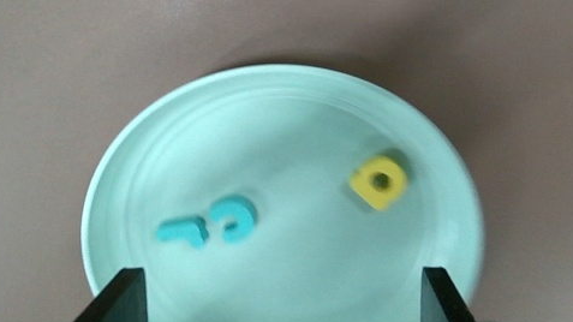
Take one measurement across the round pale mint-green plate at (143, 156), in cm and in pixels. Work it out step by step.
True size ~ 19.3 cm
Opposite edges: (82, 224), (482, 224)
Apparent size = 482 - 82 = 400 px
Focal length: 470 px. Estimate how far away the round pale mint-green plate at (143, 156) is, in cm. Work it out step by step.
Distance from the camera = focal length * true size / apparent size = 470 * 19.3 / 400 = 22.7 cm
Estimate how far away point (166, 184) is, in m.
0.23
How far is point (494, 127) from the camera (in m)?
0.24
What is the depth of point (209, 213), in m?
0.24
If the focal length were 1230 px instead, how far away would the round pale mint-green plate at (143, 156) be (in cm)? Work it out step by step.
Distance from the camera = focal length * true size / apparent size = 1230 * 19.3 / 400 = 59.3 cm
